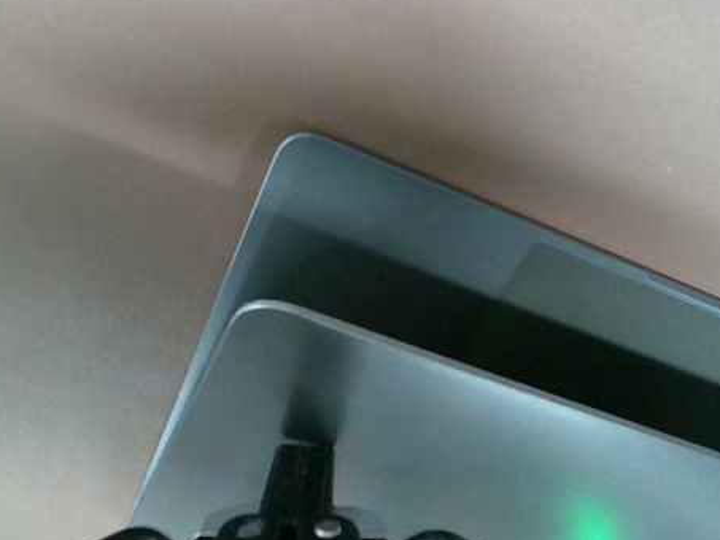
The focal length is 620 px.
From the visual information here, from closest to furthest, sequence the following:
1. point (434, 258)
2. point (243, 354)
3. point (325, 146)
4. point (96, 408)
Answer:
point (243, 354) → point (325, 146) → point (434, 258) → point (96, 408)

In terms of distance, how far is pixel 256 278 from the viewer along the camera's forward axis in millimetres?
197

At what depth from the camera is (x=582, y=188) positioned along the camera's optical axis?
0.191m

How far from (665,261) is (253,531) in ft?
0.525

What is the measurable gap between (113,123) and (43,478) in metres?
0.156

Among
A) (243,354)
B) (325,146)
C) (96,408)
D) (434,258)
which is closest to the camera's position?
(243,354)

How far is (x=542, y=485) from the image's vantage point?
178 mm

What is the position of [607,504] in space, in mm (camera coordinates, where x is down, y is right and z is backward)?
(68, 72, -183)

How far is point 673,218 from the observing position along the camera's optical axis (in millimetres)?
198

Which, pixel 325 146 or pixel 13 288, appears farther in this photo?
pixel 13 288

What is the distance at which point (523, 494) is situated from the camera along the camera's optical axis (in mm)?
180

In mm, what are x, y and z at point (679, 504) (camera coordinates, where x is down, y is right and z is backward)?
(68, 93, -184)

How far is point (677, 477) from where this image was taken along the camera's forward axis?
0.583 feet

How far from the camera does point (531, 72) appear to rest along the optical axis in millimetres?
171

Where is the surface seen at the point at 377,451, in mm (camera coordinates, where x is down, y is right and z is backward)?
(50, 5, -171)

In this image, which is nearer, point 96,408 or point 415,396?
point 415,396

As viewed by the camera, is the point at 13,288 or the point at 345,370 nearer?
the point at 345,370

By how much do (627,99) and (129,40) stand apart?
5.51 inches

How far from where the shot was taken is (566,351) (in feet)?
0.719

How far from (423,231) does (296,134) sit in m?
0.049

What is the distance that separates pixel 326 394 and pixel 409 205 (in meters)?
0.063

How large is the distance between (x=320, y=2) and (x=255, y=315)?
0.083 meters

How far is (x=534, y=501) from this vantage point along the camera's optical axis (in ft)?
0.596
